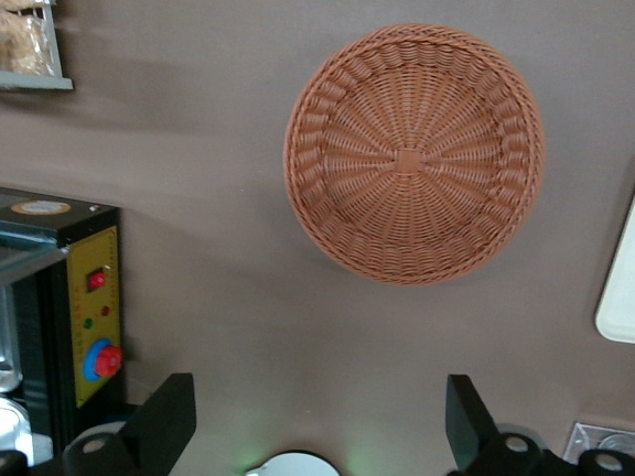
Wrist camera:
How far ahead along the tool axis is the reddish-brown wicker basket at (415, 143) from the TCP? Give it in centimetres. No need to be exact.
38 centimetres forward.
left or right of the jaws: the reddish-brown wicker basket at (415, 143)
Right.
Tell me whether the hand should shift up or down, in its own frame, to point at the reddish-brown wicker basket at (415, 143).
Up.
